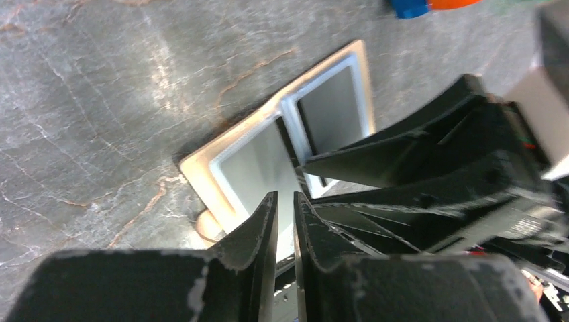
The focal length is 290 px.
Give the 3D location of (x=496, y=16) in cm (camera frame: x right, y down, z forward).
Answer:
(26.2, -18.4, 36.3)

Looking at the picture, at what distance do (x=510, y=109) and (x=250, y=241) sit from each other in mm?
159

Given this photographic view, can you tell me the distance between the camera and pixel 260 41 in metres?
0.170

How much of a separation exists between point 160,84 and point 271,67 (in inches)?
2.66

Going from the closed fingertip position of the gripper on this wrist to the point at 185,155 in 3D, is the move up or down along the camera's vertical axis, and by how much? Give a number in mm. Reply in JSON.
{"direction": "up", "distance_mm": 22}

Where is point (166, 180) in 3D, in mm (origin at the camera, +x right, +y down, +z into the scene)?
(-69, 10, 163)

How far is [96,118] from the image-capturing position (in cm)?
13.2

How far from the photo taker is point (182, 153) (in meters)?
0.164

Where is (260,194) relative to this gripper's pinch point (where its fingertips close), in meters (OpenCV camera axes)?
(-0.018, 0.004, 0.048)

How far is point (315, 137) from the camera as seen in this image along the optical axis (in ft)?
0.702

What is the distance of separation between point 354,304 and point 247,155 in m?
0.154

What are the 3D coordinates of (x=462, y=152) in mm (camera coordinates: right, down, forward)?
(102, -6, 170)

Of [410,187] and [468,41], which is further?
[468,41]

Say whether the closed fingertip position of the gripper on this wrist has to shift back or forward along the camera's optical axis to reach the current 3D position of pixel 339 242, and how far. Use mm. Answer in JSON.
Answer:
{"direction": "back", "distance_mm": 66}

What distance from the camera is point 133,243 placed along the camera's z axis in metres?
0.164

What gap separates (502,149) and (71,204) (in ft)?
0.699

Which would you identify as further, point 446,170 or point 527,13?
point 527,13

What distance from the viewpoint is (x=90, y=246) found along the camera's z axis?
0.490ft

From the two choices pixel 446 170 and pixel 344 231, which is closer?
pixel 446 170

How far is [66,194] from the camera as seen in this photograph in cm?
13.4

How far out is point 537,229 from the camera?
162 millimetres

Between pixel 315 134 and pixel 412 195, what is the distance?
0.082 meters

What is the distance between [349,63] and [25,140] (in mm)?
189

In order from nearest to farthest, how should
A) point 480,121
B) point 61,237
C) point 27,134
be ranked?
point 27,134, point 61,237, point 480,121

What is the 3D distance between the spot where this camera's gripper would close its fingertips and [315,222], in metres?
0.050

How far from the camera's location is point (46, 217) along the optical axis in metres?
0.133

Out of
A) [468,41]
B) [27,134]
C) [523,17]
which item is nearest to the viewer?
[27,134]
